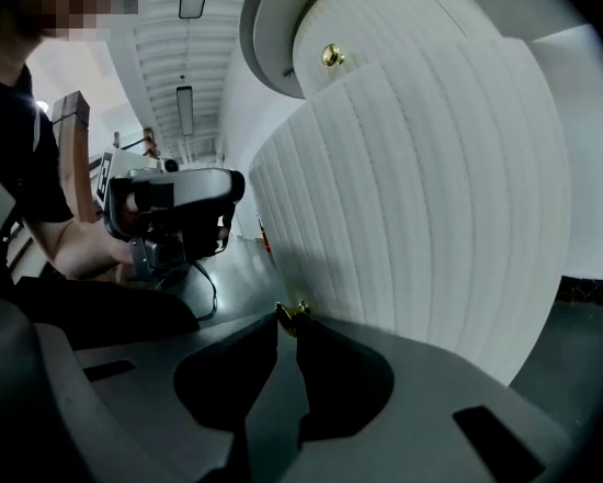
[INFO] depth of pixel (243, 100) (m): 1.4
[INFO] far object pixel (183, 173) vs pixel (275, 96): pixel (275, 96)
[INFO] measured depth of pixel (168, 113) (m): 1.8
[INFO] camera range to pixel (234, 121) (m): 1.8
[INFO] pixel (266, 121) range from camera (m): 1.2
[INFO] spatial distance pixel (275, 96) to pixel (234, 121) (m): 1.2
